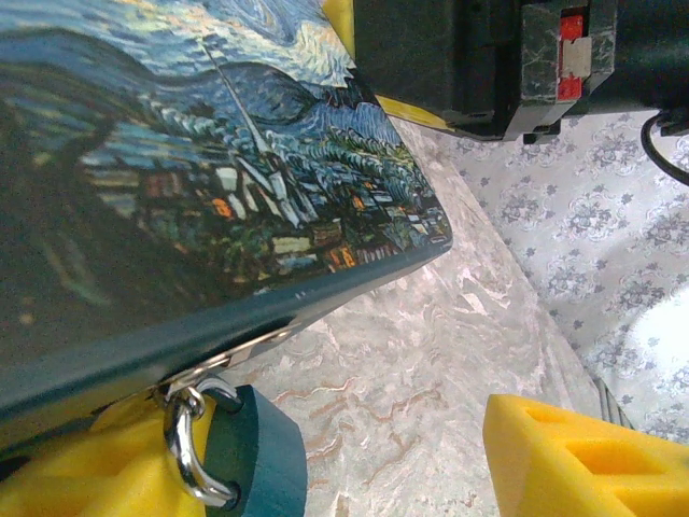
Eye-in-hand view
**Question:** can you tell me if the bright silver shackle located at (185, 450) is down or up from the painted box located at (216, 162) in the picture?
**Answer:** down

**Question:** Are the parallel jaws to the left of the bright silver shackle located at (185, 450)? Yes or no?
**Answer:** no

**Question:** Relative to the painted box located at (216, 162), is the gripper positioned on the left or the right in this image?
**Answer:** right

